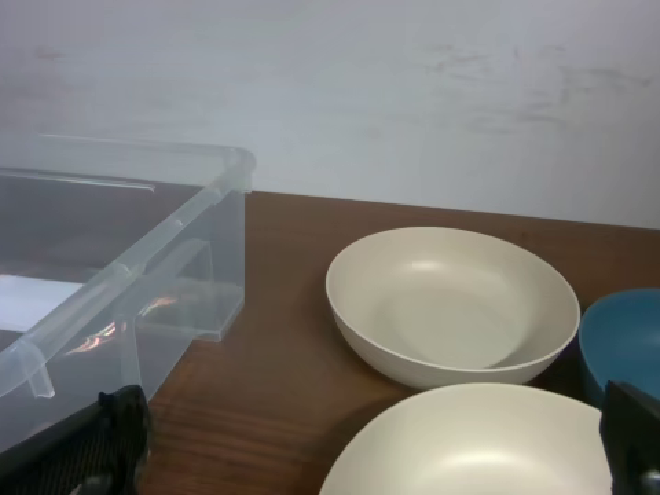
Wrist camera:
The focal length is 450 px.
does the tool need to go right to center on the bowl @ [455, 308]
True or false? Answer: True
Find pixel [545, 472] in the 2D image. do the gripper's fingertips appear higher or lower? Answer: Higher
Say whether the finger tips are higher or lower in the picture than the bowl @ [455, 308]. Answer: Lower
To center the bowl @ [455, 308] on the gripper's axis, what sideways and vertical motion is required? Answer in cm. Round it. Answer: Right 8cm, then down 15cm
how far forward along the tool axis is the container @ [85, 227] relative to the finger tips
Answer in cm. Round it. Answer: 31cm
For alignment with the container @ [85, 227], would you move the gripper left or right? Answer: Left
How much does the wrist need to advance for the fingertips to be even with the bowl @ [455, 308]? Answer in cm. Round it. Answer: 28cm
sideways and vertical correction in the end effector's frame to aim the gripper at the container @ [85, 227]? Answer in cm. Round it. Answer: Left 26cm, then down 8cm
